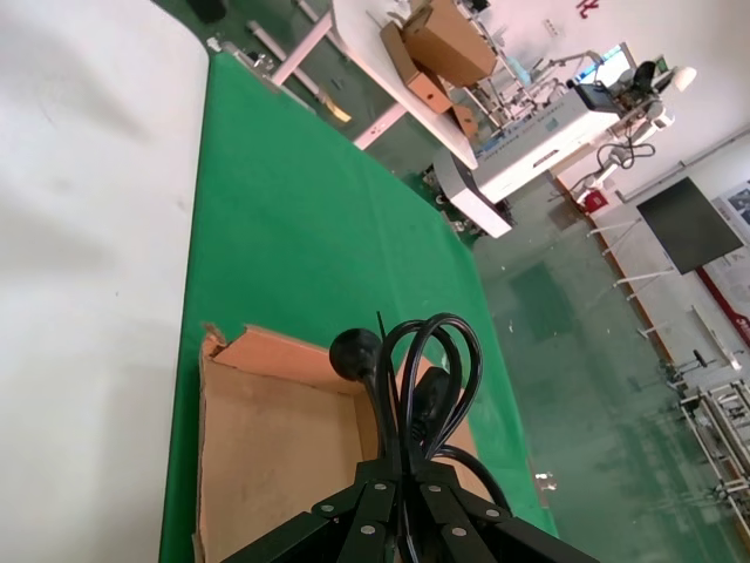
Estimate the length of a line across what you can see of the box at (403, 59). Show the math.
Real size ≈ 29.7 cm
Edge pixels: (380, 29), (445, 111)
Size in the image = sqrt((445 - 380)^2 + (111 - 29)^2) = 105 px
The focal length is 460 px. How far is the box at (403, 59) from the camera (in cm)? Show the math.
Distance = focal length * real size / size in the image = 460 * 29.7 / 105 = 130.1 cm
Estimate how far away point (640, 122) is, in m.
2.762
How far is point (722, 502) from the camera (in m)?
5.237
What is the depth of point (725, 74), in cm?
584.5
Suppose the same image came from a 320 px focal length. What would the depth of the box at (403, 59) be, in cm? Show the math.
Distance = focal length * real size / size in the image = 320 * 29.7 / 105 = 90.5 cm
